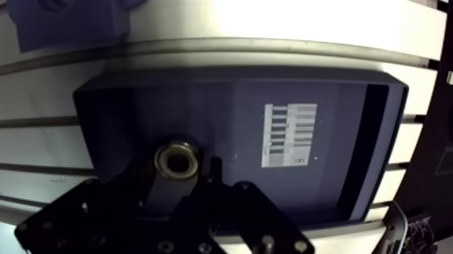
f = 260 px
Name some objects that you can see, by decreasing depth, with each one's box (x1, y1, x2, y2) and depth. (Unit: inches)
- metal bearing ring: [154, 141, 199, 180], 7.1 in
- blue plastic part: [73, 66, 407, 228], 6.6 in
- blue plastic part: [8, 0, 129, 52], 4.5 in

